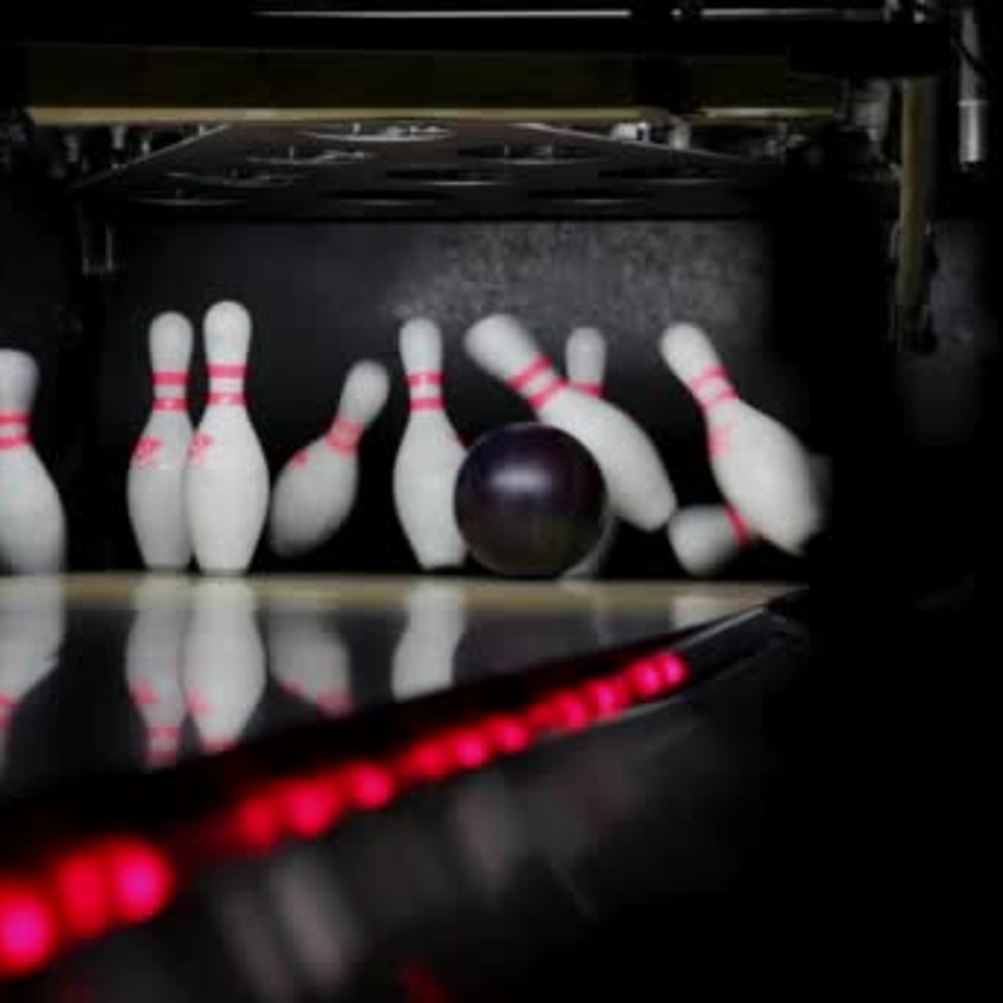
### Is the bowling pin at [227, 456] nearer to the point the photo was taken from than point [212, 83]?
No.

### I need the actual distance from the bowling pin at [227, 456] to the bowling ball at [529, 500], not the on-screen one. Round it.
0.5 m.

### Is the bowling ball in excess of 7 m from the lens?
No.

